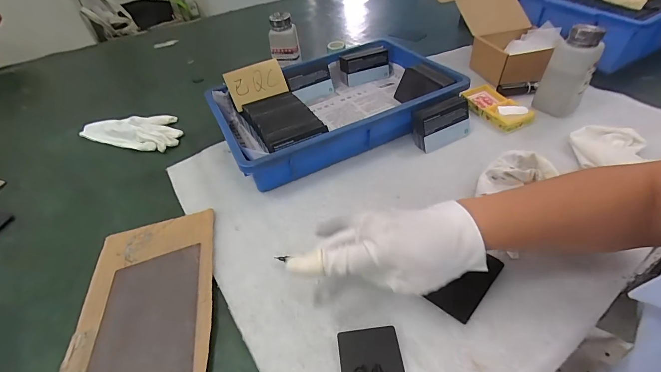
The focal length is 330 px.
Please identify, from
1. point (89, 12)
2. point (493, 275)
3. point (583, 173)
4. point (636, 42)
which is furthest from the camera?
point (89, 12)

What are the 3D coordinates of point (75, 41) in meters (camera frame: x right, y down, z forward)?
(-1.036, -0.586, 1.320)

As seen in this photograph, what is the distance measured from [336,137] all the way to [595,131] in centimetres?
36.4

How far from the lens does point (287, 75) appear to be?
0.589m

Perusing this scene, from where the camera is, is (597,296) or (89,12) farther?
(89,12)

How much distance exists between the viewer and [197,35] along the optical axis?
1078 millimetres

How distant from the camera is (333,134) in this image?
435mm

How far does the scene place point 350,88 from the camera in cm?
63.0

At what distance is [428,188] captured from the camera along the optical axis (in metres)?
0.435

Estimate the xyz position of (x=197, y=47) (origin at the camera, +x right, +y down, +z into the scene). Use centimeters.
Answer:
(-44.3, -46.1, 108.4)

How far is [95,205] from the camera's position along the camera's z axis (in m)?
0.463

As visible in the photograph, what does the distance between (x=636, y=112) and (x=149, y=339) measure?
0.723 m

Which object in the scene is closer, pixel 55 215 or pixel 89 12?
pixel 55 215

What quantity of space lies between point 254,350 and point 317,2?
1114mm

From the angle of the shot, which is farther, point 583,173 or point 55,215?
point 55,215

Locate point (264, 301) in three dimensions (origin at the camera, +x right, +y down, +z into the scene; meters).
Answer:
(-0.067, 0.118, 0.333)

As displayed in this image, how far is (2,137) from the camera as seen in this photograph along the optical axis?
58.6 cm

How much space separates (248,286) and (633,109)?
62.6 cm

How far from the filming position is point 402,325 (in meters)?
0.304

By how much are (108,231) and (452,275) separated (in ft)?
1.386

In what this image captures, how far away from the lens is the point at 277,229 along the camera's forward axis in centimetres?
39.8

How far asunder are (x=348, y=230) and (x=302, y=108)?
10.56 inches

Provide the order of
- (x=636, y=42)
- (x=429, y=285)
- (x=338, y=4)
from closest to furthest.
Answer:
(x=429, y=285), (x=636, y=42), (x=338, y=4)
